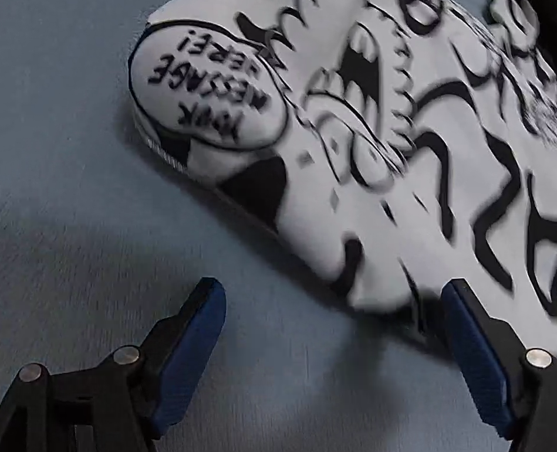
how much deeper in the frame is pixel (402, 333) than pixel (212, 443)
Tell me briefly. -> 3.7 cm behind.
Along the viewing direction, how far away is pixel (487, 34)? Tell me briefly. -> Maybe 24.7 cm.
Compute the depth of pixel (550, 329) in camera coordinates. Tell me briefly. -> About 15.1 cm from the camera.
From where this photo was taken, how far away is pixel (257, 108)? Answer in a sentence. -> That's 9.6 cm.
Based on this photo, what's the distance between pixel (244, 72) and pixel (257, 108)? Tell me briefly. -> Roughly 1.1 cm.
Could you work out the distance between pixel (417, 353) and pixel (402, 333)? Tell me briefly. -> Approximately 1.2 cm.
